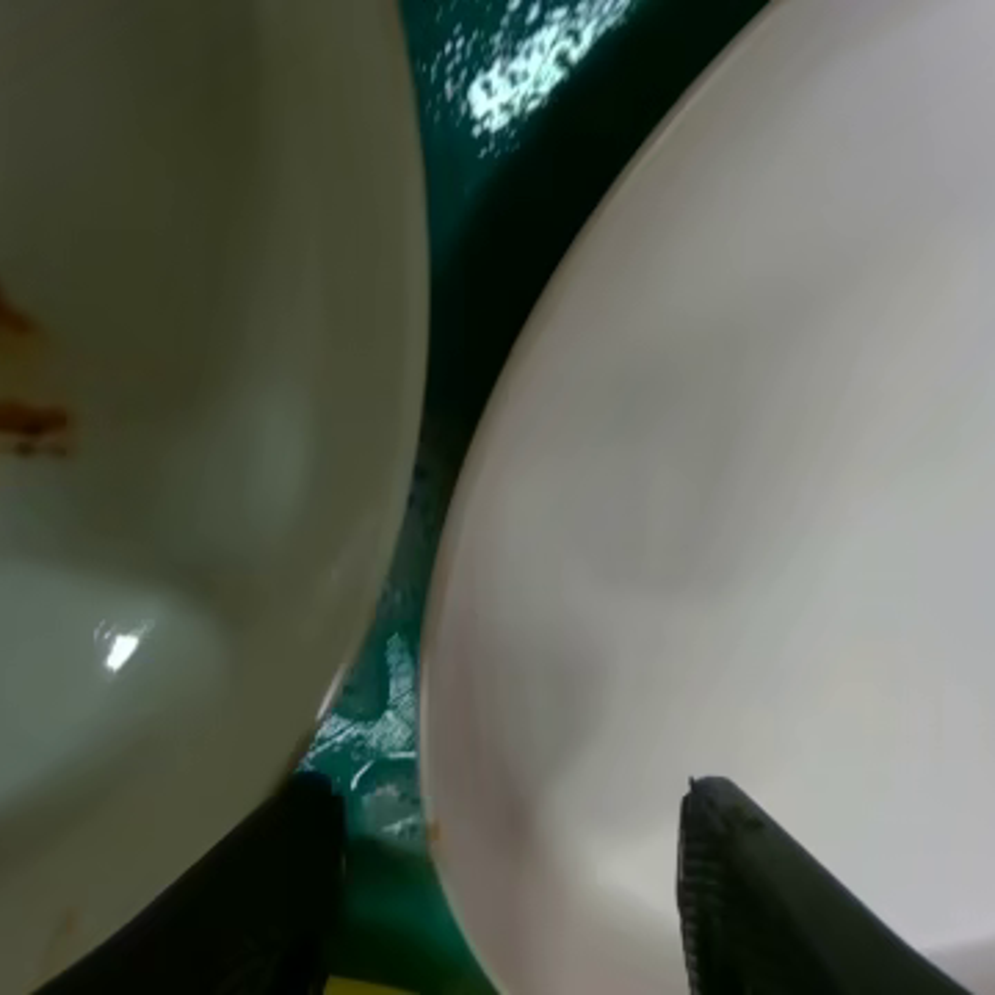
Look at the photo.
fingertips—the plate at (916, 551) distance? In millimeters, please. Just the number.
68

